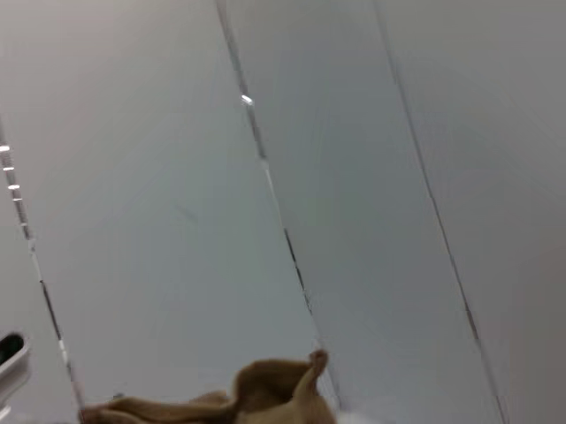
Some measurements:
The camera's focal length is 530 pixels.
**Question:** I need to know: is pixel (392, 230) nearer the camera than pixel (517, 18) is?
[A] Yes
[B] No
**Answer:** B

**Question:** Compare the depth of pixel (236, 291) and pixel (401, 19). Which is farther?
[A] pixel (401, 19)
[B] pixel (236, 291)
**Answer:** B

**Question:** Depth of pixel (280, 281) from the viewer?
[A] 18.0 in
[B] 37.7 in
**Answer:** B

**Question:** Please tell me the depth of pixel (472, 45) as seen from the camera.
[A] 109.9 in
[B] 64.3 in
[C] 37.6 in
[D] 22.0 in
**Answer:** D

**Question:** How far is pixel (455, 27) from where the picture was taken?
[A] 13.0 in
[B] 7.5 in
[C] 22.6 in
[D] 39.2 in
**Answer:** C

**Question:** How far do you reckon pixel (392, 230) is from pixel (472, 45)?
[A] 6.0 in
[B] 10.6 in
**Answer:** B

